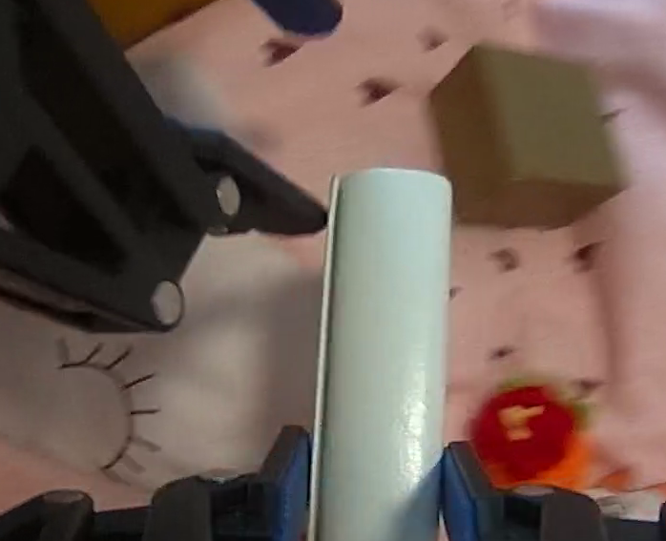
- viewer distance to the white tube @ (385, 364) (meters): 0.138
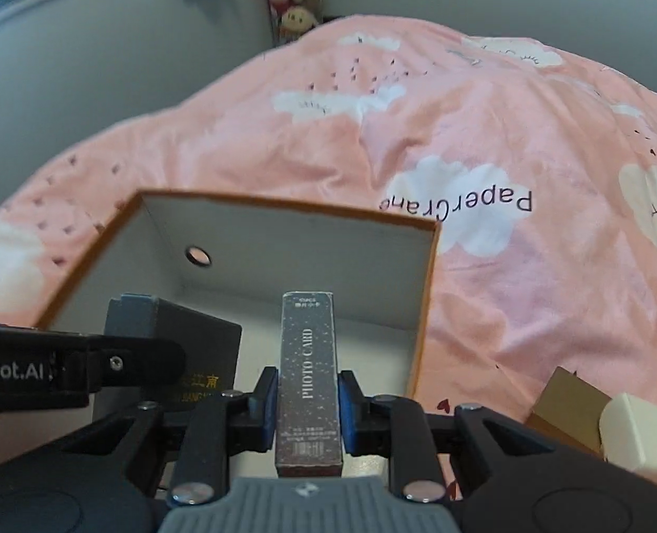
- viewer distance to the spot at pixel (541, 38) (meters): 1.351
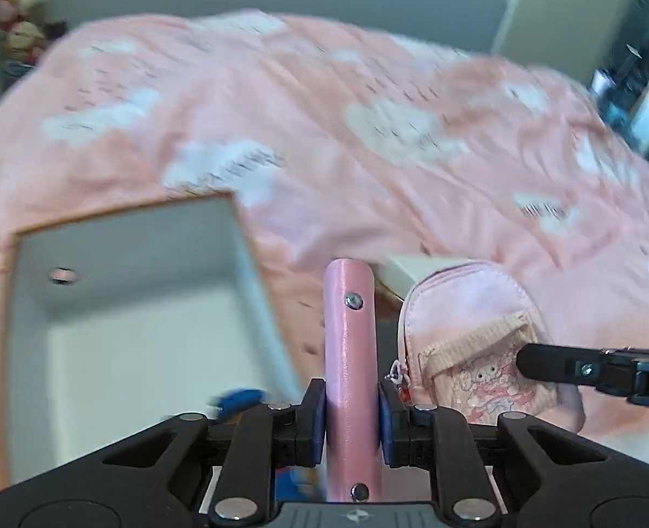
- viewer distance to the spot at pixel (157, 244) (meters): 0.361
